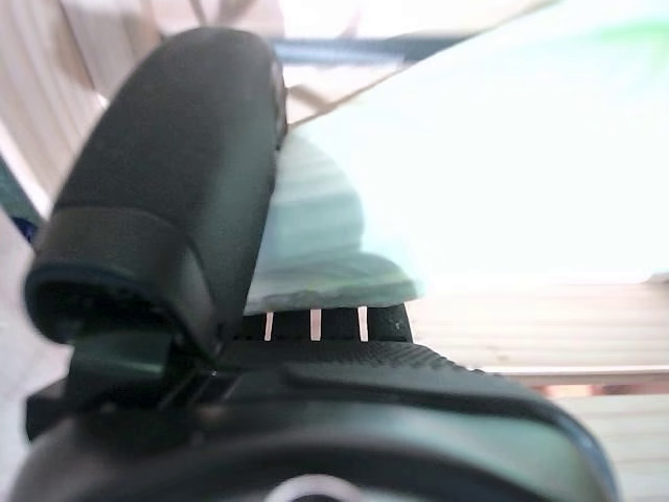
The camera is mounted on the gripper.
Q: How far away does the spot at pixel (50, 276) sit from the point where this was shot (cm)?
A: About 4.1 cm
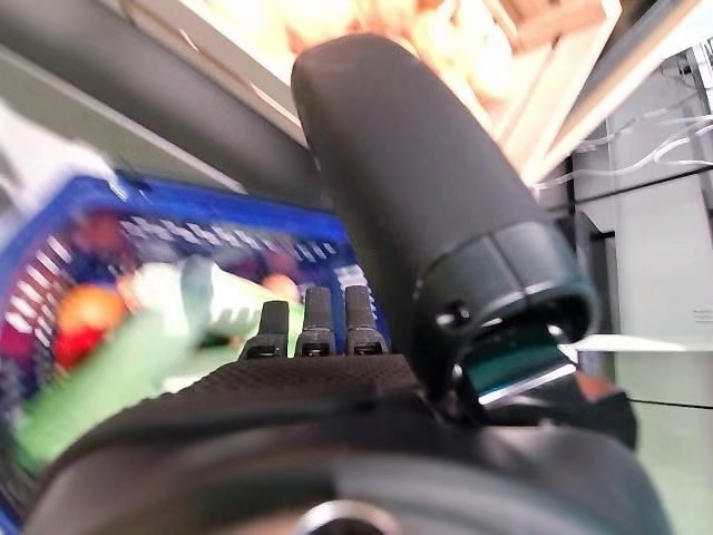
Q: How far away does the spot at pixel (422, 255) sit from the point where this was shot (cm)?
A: About 5.3 cm
